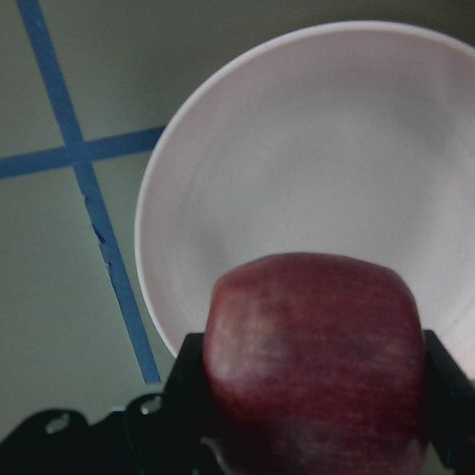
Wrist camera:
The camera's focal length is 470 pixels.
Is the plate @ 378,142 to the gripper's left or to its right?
right
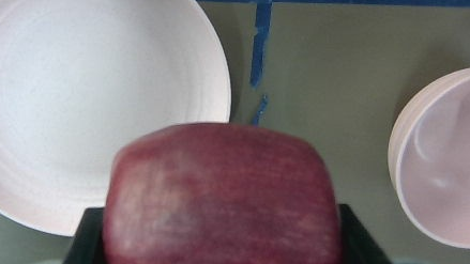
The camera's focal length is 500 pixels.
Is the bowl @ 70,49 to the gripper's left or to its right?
left
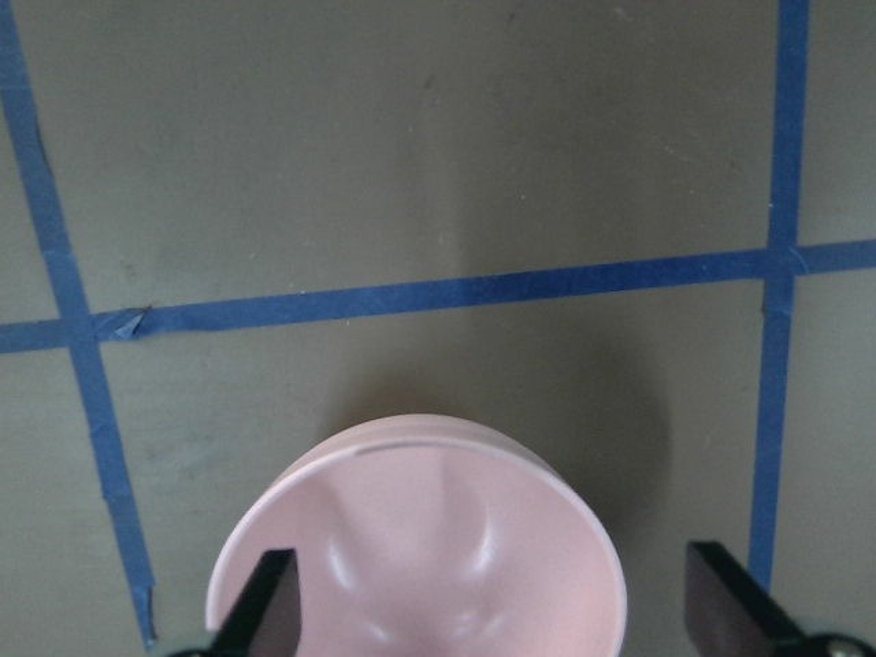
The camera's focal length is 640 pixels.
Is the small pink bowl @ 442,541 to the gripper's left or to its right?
left
